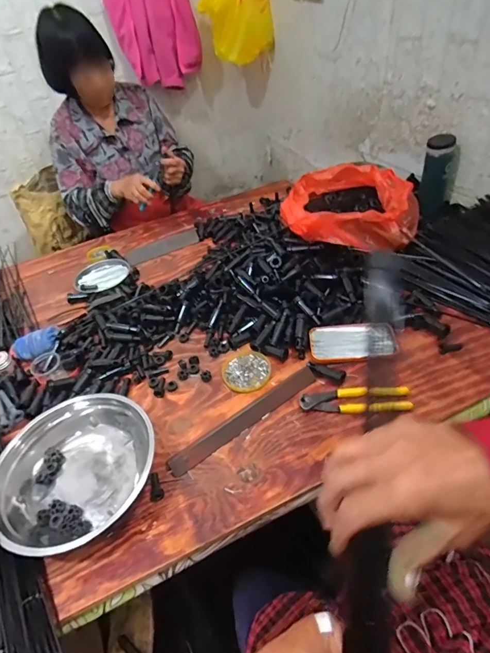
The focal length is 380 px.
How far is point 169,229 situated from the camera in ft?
3.705

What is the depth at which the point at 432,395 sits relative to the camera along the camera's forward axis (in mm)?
586

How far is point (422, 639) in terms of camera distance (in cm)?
47.6

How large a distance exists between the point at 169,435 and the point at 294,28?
4.558 feet

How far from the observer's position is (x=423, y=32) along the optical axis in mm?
868

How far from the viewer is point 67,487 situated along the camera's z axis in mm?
549

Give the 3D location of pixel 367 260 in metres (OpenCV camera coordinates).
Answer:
(0.253, -0.134, 0.779)

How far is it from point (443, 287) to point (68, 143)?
121.1 centimetres

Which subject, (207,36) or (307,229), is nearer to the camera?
(307,229)

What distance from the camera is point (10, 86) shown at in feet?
4.866

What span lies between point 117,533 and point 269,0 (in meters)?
1.678

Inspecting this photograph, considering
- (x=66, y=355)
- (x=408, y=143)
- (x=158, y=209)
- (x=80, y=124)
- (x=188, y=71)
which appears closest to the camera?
(x=66, y=355)

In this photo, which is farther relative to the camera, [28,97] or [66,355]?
[28,97]

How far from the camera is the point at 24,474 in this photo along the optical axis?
0.561m

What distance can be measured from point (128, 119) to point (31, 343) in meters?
0.920

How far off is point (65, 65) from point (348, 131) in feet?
2.862

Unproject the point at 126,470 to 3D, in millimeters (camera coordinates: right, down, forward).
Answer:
(-176, 215, 562)

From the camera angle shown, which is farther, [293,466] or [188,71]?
[188,71]

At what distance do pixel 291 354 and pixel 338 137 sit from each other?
0.970 meters

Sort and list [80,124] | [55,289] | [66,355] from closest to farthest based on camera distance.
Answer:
1. [66,355]
2. [55,289]
3. [80,124]

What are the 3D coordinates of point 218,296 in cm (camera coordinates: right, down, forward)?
(-5.4, -6.0, 76.8)

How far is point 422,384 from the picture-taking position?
0.599m

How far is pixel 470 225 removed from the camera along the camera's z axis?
82.8cm
